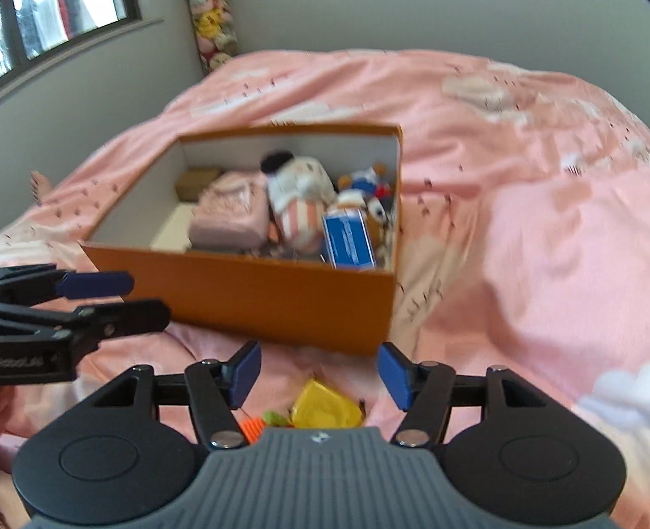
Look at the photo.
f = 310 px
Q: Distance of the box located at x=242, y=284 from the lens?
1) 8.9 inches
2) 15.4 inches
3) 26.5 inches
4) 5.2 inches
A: 1)
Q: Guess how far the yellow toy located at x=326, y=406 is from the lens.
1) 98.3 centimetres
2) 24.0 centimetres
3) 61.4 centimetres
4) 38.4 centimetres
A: 2)
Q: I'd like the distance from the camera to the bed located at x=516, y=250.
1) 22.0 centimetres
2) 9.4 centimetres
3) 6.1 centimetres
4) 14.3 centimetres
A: 1)
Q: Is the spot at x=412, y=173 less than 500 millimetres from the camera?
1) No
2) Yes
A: 2)
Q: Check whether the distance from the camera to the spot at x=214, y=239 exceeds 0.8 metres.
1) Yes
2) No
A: 2)
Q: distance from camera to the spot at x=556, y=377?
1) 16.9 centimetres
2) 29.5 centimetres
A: 1)
